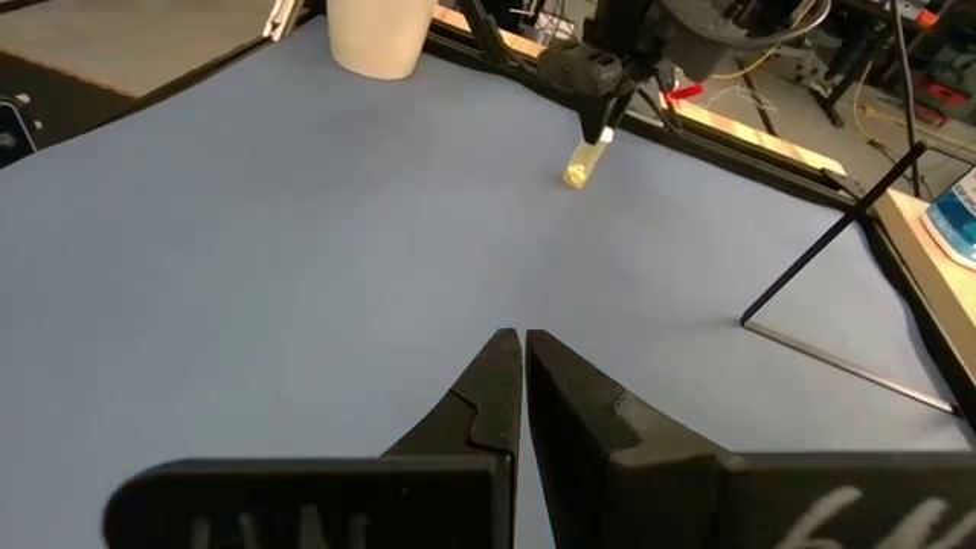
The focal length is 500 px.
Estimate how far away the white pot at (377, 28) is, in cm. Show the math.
True size ≈ 9.7 cm
Edges: (330, 39), (423, 39)
Apparent size = 423 − 330 = 93 px
Depth = focal length × true size / apparent size = 500 × 9.7 / 93 = 52.2 cm
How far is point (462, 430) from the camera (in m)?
0.06
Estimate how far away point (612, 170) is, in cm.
54.5
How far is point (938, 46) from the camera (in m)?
3.59
